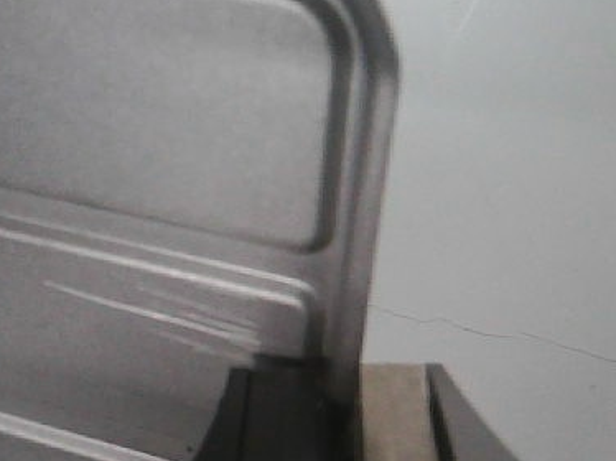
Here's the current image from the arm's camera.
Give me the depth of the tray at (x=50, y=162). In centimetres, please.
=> It's about 12.4 cm away.
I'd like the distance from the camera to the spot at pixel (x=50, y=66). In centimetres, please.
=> Depth: 11.7 cm.
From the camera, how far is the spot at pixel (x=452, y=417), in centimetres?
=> Close to 10.1 cm.
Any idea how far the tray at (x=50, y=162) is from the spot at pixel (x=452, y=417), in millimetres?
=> approx 69 mm
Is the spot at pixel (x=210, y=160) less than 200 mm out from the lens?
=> yes
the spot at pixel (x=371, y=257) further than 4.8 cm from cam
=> yes
